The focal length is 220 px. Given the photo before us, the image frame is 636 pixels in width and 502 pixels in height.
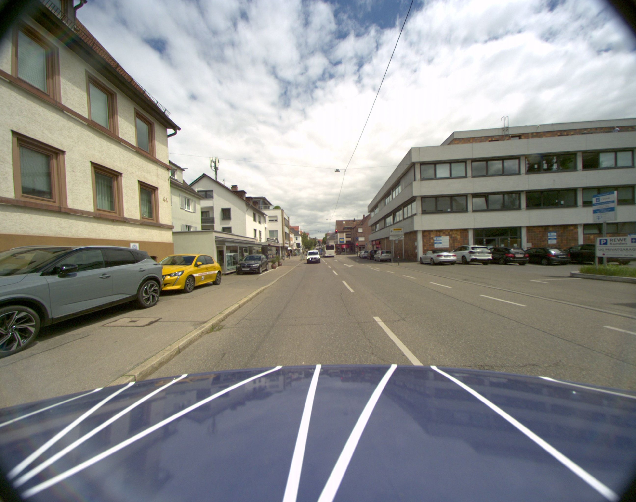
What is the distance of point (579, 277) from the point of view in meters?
9.55

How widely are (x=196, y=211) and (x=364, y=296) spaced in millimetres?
22783

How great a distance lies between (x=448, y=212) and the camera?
2373 cm

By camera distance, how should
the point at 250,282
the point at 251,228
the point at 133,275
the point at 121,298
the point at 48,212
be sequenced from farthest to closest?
the point at 251,228
the point at 250,282
the point at 48,212
the point at 133,275
the point at 121,298

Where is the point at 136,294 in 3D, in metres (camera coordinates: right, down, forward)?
(-4.49, 1.01, 5.49)

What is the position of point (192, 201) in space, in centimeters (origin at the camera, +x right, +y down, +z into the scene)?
(-1326, -547, 2335)

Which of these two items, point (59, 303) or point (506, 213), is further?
point (506, 213)

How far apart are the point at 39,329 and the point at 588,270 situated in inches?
670

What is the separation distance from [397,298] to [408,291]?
62.9 inches

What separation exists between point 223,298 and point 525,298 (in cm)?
985

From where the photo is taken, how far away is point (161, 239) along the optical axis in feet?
33.2

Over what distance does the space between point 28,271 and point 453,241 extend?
27.9 meters

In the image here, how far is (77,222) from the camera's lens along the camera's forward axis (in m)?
6.60

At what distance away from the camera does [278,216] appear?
48.4 metres

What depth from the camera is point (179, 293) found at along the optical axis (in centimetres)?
746

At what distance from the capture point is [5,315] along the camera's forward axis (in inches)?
131

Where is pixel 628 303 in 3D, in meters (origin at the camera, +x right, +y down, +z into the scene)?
(8.24, 1.33, 5.95)

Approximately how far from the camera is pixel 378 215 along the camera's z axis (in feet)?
142

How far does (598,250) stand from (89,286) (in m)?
17.0

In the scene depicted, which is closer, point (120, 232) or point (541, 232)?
point (120, 232)

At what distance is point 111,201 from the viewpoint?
7.82 meters

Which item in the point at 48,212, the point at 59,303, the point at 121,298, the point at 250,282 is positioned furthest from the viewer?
the point at 250,282

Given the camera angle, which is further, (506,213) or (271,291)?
(506,213)
